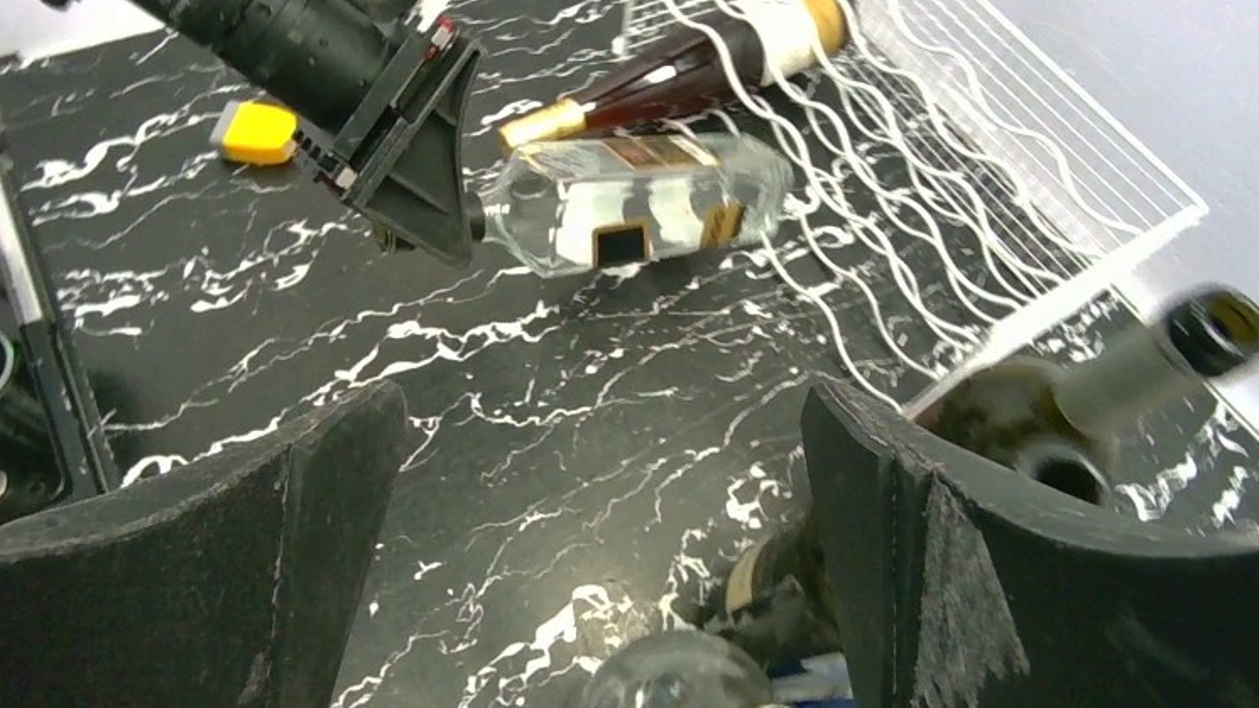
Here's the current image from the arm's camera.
Prompt: Let's figure out how wide the black cap at (1217, 328) is. Report lengths in centimetres. Leave out the unit.
Response: 2.7

Prompt: Is the dark bottle at (1033, 413) nearer the camera than the wine bottle at (670, 83), or is it the reverse?
Response: dark bottle

Prompt: Need depth of the black cap at (1217, 328) from the camera. Report lengths in centimetres. Leave out the unit.
Response: 22.5

